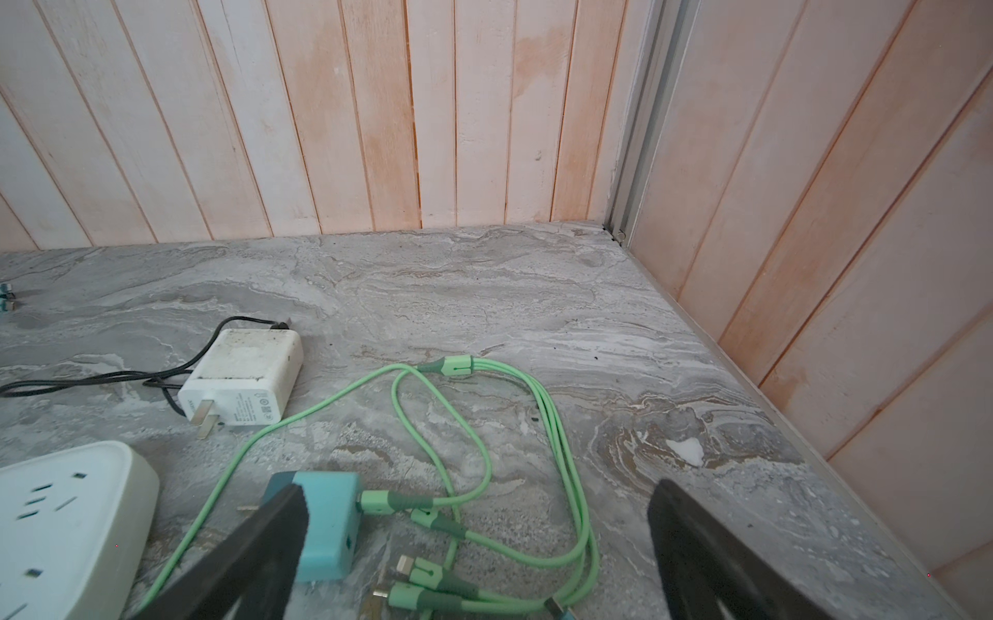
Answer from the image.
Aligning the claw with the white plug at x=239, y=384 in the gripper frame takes 141 millimetres left and 51 millimetres down.
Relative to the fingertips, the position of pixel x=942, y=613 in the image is lower.
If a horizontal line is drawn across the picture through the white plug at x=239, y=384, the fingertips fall below it.
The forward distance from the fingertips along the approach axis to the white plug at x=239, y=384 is 111 millimetres.
